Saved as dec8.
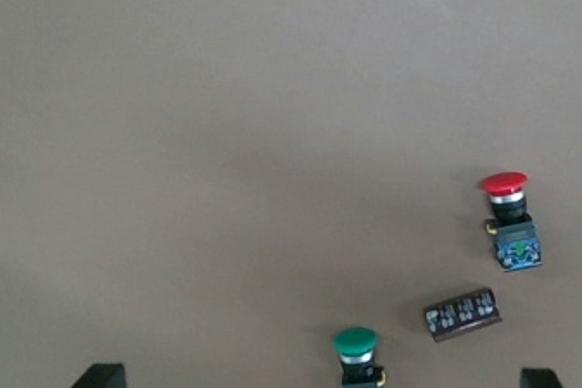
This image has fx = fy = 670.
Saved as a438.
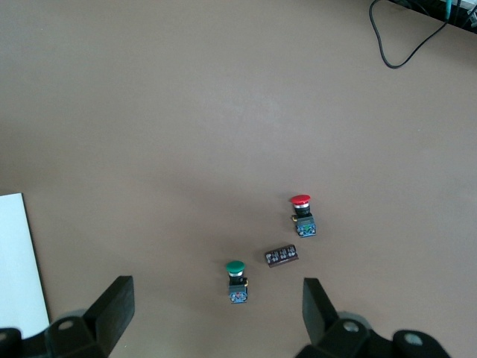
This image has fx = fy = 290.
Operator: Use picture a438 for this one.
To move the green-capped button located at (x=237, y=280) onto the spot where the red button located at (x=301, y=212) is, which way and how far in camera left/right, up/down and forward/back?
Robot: Right by 12.4 cm / up by 13.8 cm / back by 2.4 cm
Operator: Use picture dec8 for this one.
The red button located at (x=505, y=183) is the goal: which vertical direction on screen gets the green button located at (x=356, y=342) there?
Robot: Up
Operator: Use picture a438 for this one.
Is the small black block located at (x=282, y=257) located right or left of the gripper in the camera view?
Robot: Right
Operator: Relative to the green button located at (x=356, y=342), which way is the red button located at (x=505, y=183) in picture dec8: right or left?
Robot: Right
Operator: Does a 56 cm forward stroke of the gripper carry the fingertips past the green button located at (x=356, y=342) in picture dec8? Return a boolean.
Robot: True
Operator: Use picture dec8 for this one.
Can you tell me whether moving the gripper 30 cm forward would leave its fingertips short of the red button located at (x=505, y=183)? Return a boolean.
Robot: True
